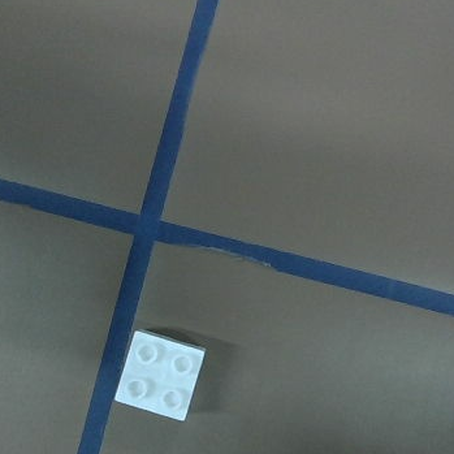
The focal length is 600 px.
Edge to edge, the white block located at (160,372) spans 30 millimeters.
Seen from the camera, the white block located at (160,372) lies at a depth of 256 millimeters.
